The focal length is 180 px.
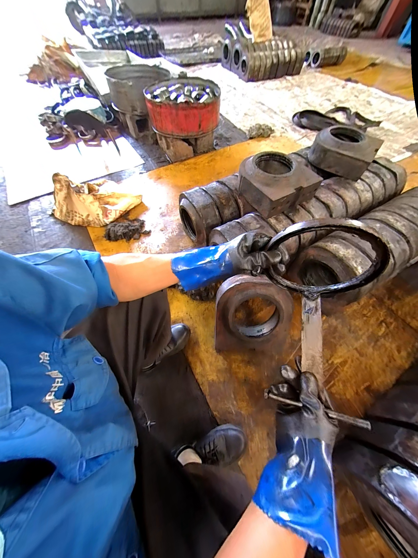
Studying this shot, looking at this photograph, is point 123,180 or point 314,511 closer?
point 314,511

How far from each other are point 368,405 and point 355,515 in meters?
0.341

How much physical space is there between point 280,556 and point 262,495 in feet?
0.161

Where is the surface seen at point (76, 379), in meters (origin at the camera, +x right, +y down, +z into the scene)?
(-0.196, 0.149, 0.267)

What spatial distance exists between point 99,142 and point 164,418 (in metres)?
2.200

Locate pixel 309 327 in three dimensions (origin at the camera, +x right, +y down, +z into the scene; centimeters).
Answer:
(21.2, 10.2, 38.3)

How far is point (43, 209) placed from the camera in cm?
126.2

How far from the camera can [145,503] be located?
0.340 metres

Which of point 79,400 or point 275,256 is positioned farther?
point 275,256

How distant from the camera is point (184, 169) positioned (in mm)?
1617

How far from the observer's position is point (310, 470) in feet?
0.825

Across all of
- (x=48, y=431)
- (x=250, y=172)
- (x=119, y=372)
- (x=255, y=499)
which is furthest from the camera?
(x=250, y=172)

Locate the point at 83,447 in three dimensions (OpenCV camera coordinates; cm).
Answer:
(-16.9, 22.7, 24.4)

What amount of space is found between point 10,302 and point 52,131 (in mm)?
2209

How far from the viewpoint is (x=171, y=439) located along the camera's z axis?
66.1 cm

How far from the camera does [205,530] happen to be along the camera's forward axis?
0.975 ft

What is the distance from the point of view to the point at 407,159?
1728 millimetres

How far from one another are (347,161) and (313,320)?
3.319ft

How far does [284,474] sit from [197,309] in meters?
0.702

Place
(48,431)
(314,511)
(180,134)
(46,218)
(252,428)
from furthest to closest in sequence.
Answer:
(180,134) > (46,218) > (252,428) > (314,511) > (48,431)

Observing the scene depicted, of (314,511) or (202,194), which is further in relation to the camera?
(202,194)

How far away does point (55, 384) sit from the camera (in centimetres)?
24.8

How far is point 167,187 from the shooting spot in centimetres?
148.2
